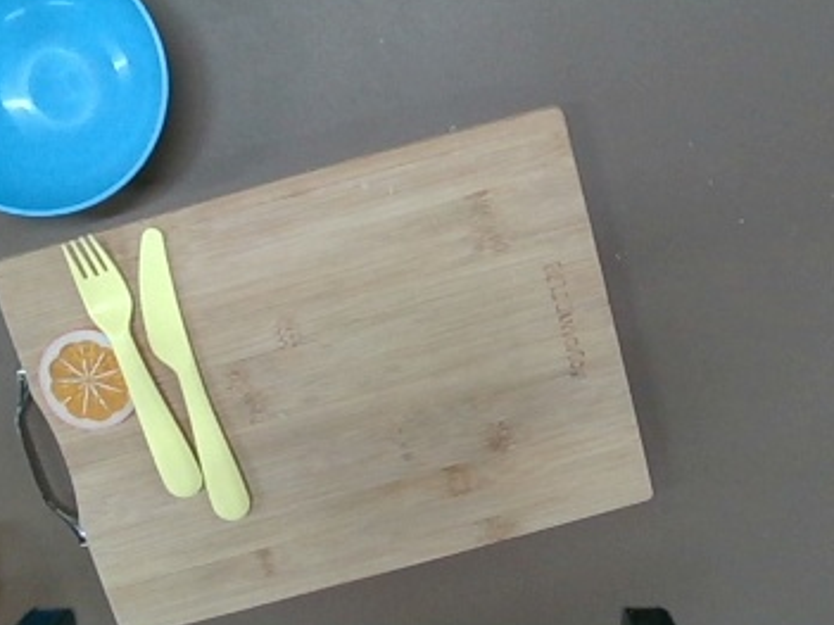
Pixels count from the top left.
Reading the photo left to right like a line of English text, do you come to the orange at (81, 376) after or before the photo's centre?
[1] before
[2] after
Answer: [1]
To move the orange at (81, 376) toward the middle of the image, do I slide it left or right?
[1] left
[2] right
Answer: [2]
